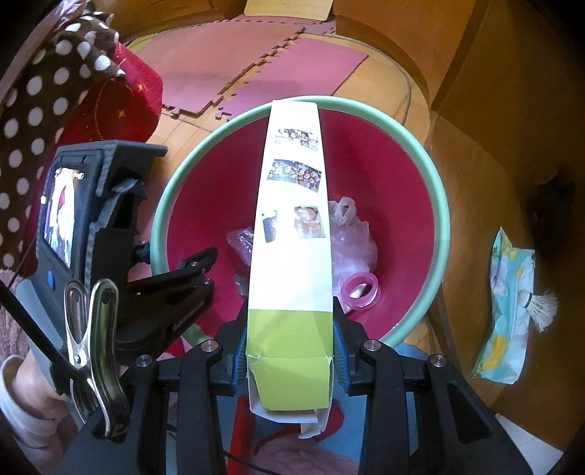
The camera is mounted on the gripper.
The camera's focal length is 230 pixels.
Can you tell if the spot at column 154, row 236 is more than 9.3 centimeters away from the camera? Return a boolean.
true

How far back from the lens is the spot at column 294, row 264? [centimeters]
approximately 10.8 centimeters

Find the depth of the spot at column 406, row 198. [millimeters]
approximately 203 millimeters

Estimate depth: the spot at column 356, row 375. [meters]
approximately 0.069 meters

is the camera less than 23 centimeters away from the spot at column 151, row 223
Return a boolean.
false

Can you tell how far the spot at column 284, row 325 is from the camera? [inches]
approximately 3.8 inches

